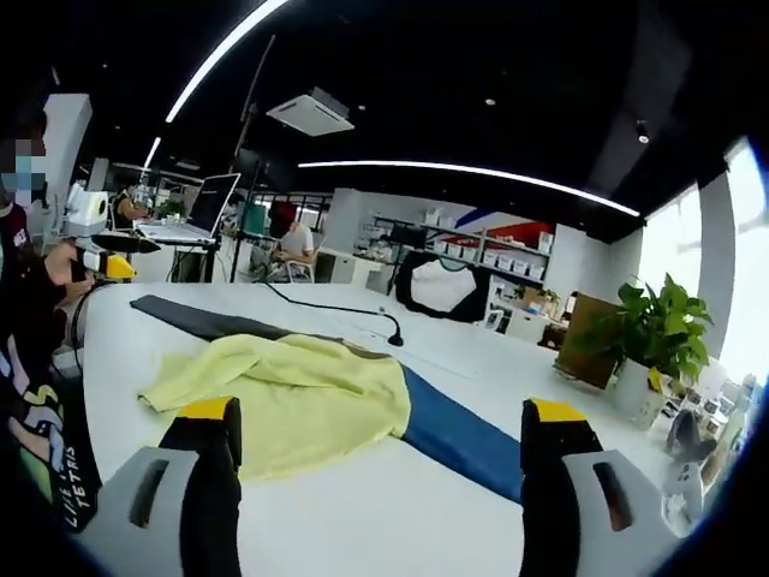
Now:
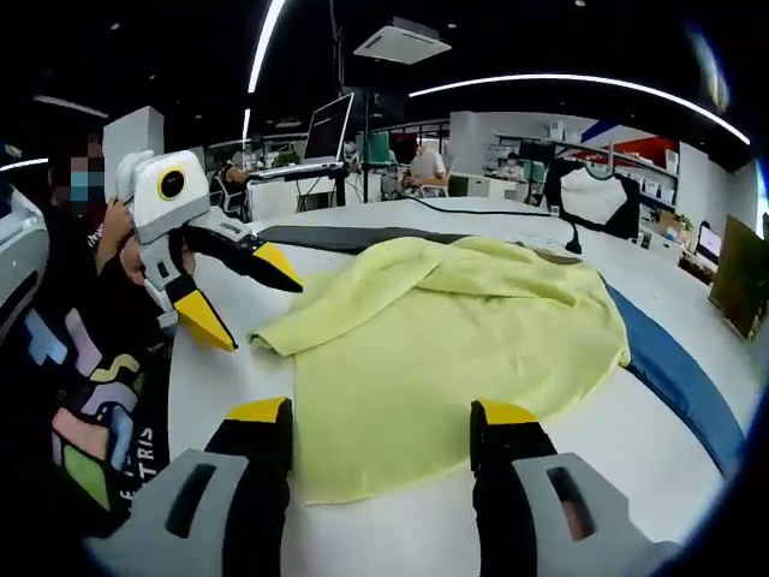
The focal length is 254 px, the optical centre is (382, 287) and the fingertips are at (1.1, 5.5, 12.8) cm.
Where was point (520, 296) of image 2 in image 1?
[318, 386]
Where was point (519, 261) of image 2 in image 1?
[331, 356]
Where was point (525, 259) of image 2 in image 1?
[337, 354]
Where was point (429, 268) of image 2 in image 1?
[252, 362]
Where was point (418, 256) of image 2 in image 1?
[248, 351]
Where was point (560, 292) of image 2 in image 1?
[351, 384]
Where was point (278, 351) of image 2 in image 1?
[154, 408]
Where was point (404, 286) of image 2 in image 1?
[233, 374]
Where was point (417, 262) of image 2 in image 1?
[247, 355]
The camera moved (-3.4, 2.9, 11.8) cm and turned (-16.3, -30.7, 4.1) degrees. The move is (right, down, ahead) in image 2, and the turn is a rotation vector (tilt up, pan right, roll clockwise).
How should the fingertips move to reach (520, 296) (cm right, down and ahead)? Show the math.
In image 1: (318, 386)
Lens distortion: too large to triangulate
Depth by eye: about 22.3 cm
Right of the camera: about 13.6 cm
Down from the camera: about 0.9 cm
From the fingertips = (right, down, depth) - fingertips = (13.6, 0.9, 22.3) - (1.1, 5.5, 12.8) = (12.5, -4.6, 9.5) cm
Is that point where the fingertips would close? no
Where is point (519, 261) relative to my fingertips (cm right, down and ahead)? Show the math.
In image 1: (331, 356)
Lens distortion: too large to triangulate
Depth by eye: about 30.0 cm
Right of the camera: about 18.2 cm
Down from the camera: about -3.4 cm
From the fingertips = (right, down, depth) - fingertips = (18.2, -3.4, 30.0) - (1.1, 5.5, 12.8) = (17.1, -8.9, 17.2) cm
Is that point where the fingertips would close? no
